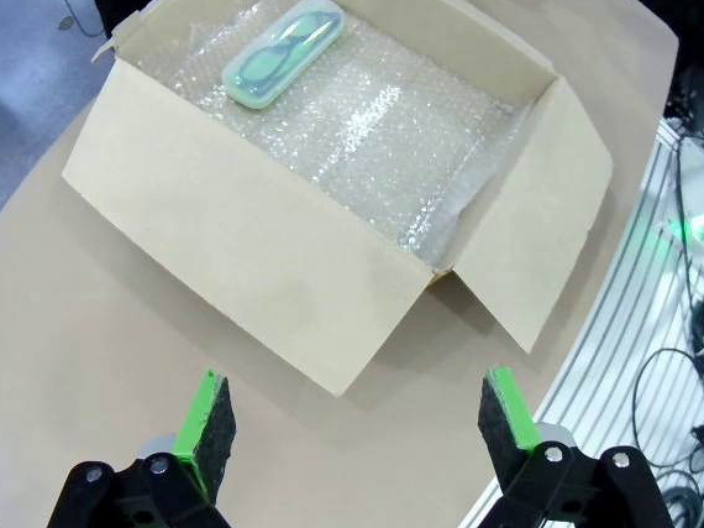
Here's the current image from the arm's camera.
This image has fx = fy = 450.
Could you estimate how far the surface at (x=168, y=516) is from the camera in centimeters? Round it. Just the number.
8
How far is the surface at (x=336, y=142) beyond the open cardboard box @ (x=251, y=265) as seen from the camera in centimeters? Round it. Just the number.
10
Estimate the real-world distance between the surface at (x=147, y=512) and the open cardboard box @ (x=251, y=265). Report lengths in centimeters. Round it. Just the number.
26
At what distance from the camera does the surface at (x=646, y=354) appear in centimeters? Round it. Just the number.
60
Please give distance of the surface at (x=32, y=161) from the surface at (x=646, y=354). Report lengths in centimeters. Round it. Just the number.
176
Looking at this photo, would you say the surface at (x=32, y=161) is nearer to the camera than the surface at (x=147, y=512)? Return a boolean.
false
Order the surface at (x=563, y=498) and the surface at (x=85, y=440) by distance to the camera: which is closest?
surface at (x=563, y=498)
